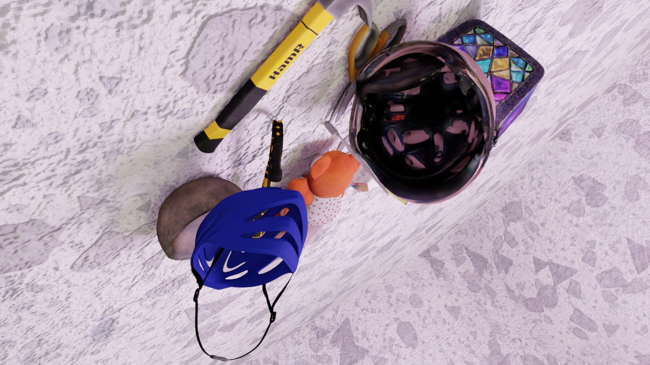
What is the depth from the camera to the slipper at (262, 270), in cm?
107.4
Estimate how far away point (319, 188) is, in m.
0.89
